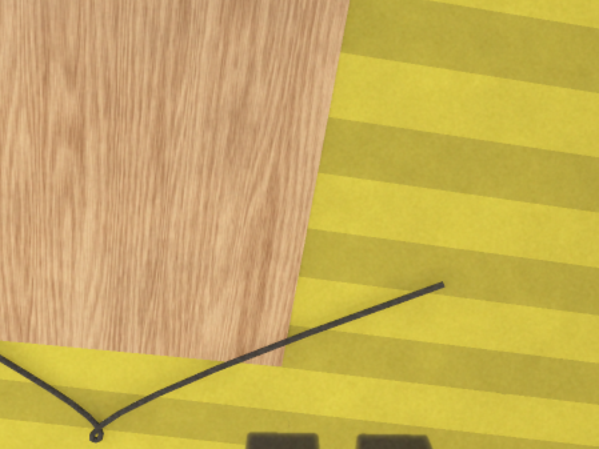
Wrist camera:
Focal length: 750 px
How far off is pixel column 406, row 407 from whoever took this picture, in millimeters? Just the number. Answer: 442
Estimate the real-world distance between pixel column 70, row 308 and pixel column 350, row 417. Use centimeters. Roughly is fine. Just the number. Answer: 17
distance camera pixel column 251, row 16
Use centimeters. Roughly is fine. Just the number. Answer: 33
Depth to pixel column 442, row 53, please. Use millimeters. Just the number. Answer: 348
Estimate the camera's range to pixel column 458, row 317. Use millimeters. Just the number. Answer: 416
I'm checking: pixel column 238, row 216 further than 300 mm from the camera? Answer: yes
